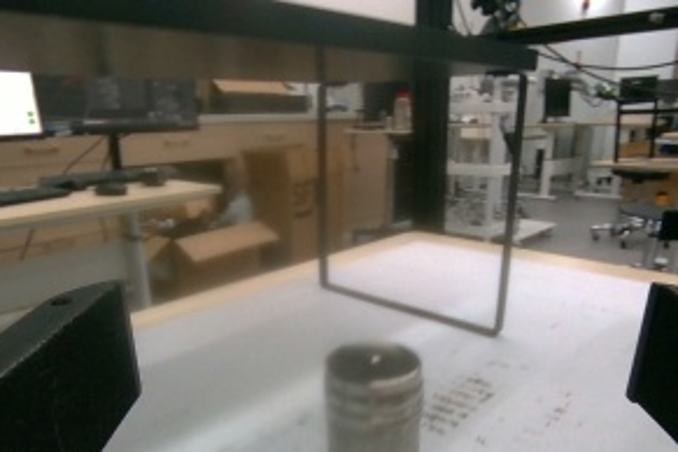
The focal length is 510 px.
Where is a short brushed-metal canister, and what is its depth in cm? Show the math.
Position in the image: (373, 378)
Edge pixels: (329, 445), (418, 445)
Span in pixels = 418 - 329 = 89 px
True span: about 3.6 cm
Depth = focal length * true span / span in pixels = 510 * 3.6 / 89 = 20.6 cm
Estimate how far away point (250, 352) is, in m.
0.394
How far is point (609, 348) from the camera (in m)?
0.391
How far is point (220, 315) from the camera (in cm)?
46.8
